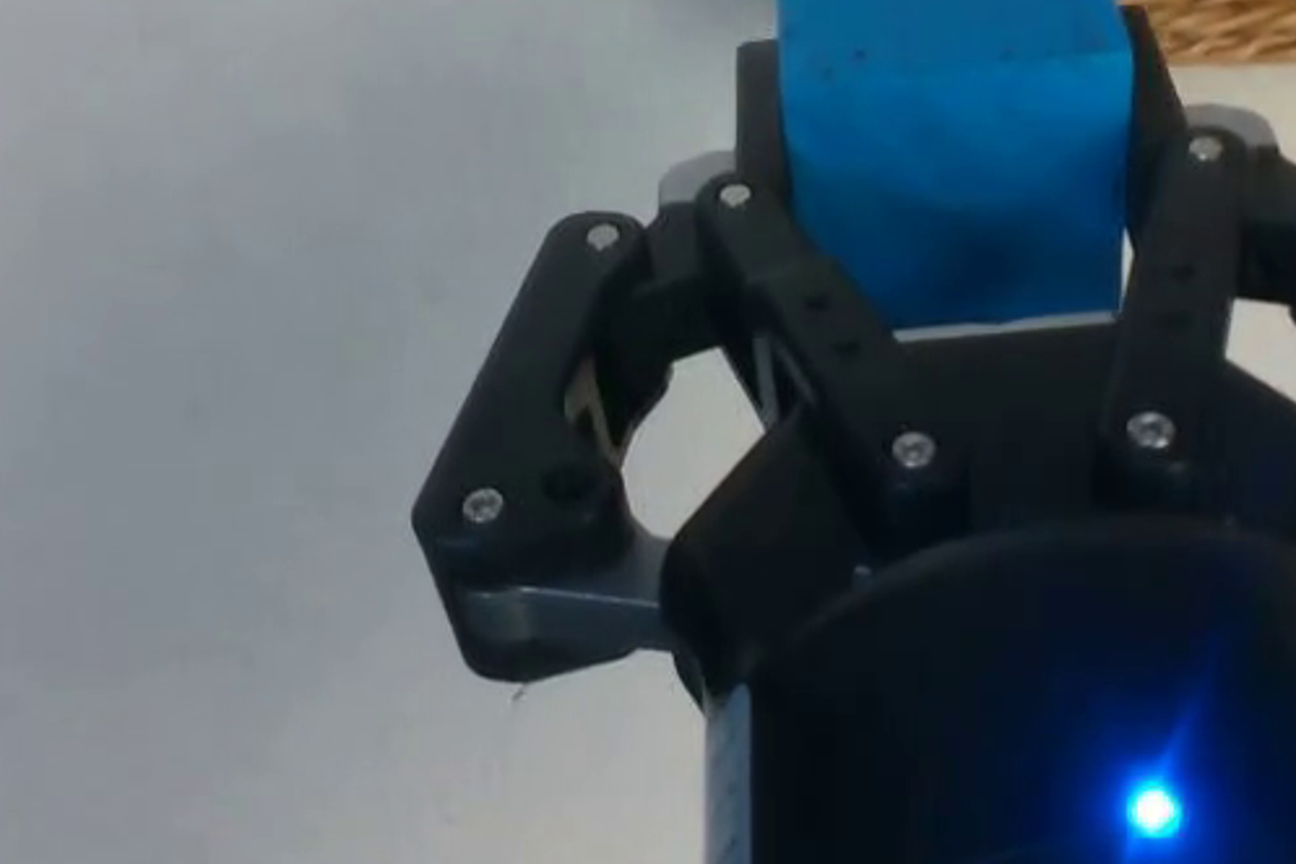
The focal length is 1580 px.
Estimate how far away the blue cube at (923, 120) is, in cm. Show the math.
Real size ≈ 4.1 cm
Opposite edges: (784, 134), (1131, 101)
Size in pixels = √((1131 − 784)² + (134 − 101)²) = 349 px
Distance from the camera = focal length × real size ÷ size in pixels = 1580 × 4.1 ÷ 349 = 18.6 cm
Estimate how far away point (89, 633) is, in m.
0.516
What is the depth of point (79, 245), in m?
0.441
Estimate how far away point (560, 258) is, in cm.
18.1
